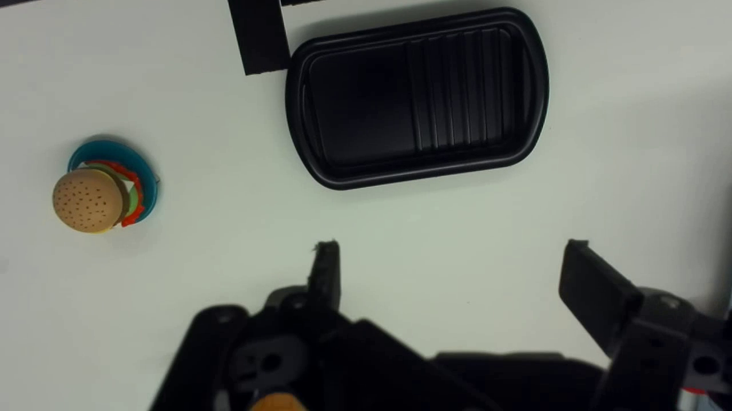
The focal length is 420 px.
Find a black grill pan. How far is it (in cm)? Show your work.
Location: (418, 103)
Edge pixels: (287, 121), (548, 80)
Size in the image = sqrt((548 - 287)^2 + (121 - 80)^2) = 264 px
Actual size: about 26.1 cm
Depth = focal length * actual size / size in the image = 420 * 26.1 / 264 = 41.5 cm
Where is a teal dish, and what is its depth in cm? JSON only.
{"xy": [105, 149], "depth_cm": 45.2}
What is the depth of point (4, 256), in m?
0.505
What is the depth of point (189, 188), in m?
0.475
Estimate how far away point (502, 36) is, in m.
0.416
